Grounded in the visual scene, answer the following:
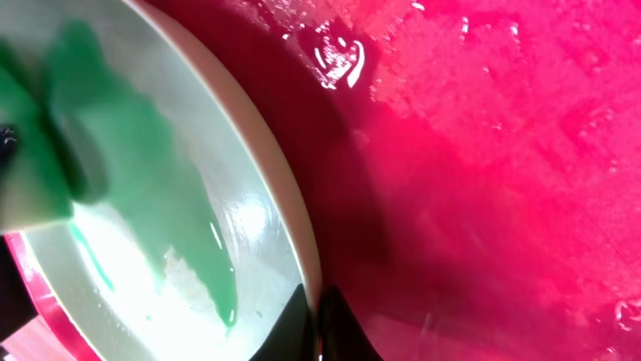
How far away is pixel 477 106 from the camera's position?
65 millimetres

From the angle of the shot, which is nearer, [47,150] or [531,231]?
[531,231]

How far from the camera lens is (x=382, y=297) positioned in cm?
9.3

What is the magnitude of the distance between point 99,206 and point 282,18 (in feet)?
0.415

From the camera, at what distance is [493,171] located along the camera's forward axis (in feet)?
0.222

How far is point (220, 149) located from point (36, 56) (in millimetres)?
94

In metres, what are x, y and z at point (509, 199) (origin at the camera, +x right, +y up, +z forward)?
(0.040, -0.004, 0.068)

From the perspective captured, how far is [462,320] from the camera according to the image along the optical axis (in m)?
0.083

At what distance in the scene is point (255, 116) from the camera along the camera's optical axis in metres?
0.092

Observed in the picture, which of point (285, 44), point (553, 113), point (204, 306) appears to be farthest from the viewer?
point (204, 306)

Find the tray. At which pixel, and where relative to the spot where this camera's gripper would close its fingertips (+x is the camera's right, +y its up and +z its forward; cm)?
[501, 181], offset (3.9, 3.4, -2.7)

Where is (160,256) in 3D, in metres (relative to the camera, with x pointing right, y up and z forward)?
(-0.068, -0.033, 0.139)

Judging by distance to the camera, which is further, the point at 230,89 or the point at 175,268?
the point at 175,268

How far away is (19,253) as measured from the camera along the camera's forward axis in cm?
21.9

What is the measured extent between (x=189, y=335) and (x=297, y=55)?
0.130m

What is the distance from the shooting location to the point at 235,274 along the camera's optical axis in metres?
0.118

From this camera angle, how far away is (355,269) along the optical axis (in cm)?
9.5
